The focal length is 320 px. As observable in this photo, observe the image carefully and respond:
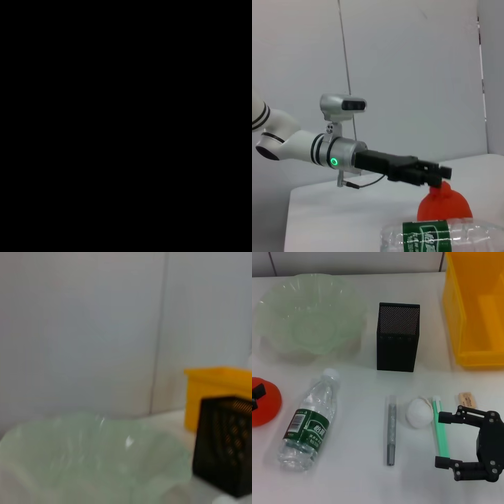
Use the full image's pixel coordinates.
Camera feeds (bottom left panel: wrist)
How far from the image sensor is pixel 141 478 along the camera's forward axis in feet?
1.338

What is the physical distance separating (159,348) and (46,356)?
0.865 feet

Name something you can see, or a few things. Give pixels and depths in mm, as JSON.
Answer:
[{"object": "fruit plate", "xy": [90, 461], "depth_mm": 433}]

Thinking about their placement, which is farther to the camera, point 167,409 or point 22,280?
point 167,409

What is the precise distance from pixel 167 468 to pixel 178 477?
0.065m

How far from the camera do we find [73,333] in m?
0.529

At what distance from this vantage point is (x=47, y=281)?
18.99 inches

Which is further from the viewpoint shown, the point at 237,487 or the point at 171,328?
the point at 171,328

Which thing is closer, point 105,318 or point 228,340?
point 105,318

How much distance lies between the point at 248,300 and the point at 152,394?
403mm

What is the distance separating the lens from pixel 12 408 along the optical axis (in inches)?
19.18

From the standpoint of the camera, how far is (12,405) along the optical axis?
0.486m

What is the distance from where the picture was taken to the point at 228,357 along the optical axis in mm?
868

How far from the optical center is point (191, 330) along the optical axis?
738 mm

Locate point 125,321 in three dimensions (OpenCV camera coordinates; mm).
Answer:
(-2, -106, 598)

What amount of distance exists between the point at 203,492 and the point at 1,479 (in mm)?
244

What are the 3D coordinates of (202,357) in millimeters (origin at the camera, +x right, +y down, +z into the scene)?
(183, -49, 786)

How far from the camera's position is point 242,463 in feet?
1.246
